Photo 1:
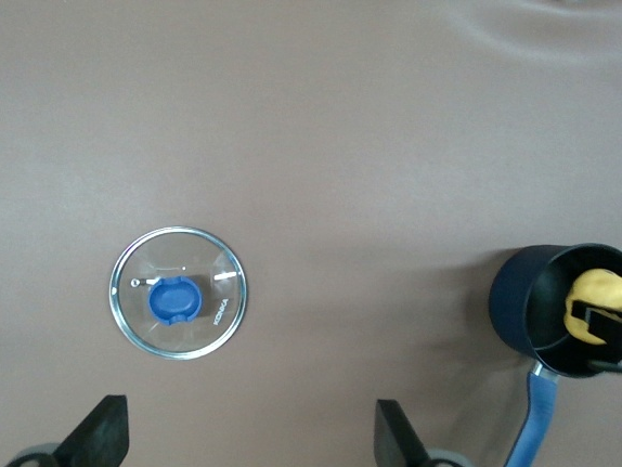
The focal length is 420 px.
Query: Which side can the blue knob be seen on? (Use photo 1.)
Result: left
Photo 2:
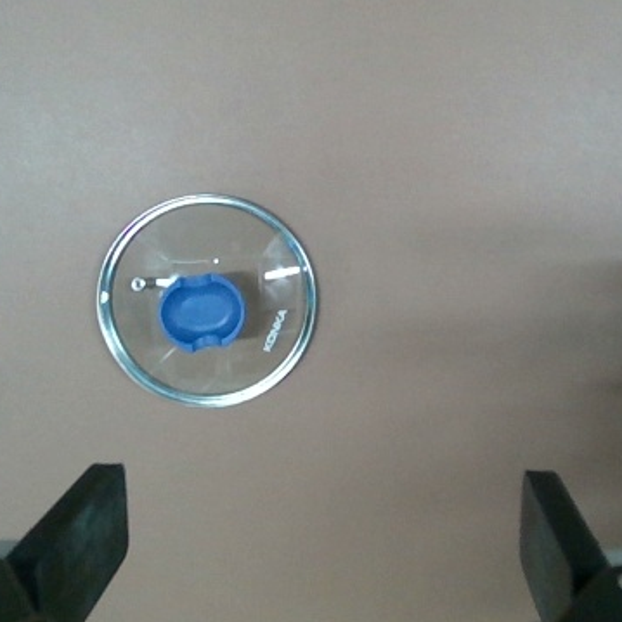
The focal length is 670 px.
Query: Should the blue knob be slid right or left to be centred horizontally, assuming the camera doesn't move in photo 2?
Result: right
